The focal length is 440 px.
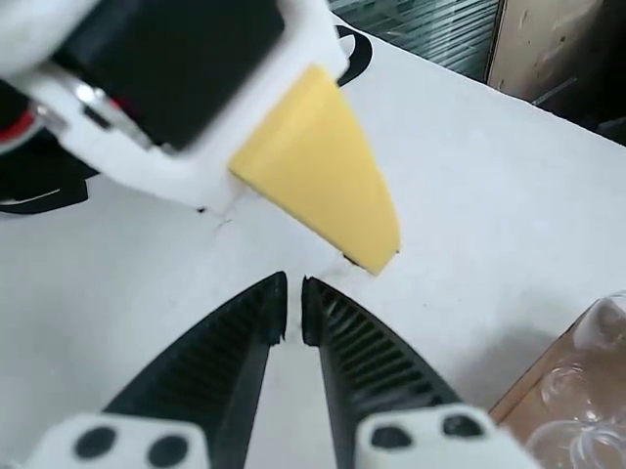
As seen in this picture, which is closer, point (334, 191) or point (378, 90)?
point (334, 191)

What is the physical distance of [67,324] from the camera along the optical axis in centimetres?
32.0

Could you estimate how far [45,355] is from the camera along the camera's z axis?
0.995ft

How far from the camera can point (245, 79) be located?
0.258ft

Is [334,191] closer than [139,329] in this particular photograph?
Yes

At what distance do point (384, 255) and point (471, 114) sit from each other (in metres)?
0.397

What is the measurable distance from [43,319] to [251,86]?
0.322 m

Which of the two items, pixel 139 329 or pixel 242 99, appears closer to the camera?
pixel 242 99

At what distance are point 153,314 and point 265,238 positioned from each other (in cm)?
10.5

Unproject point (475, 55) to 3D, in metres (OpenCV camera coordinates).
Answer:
(0.325, -0.379, 0.933)

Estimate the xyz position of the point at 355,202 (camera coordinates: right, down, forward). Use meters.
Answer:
(0.008, -0.008, 0.103)

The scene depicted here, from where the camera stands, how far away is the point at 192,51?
2.79 inches

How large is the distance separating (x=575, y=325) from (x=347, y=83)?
0.386 metres

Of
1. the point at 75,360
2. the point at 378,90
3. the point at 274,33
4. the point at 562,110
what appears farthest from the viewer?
the point at 562,110

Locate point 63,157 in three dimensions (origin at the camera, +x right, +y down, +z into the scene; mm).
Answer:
(-231, -69, 396)

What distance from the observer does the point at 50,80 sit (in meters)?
0.063

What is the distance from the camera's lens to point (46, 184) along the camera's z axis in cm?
39.6

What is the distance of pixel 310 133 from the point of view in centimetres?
8.5

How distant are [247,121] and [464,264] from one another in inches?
11.63

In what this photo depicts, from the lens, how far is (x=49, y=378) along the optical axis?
0.957ft

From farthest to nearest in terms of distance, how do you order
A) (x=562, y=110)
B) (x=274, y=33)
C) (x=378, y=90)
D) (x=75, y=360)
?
(x=562, y=110) → (x=378, y=90) → (x=75, y=360) → (x=274, y=33)

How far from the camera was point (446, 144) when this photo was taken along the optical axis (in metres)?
0.438

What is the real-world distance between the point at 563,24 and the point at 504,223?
89.2 centimetres
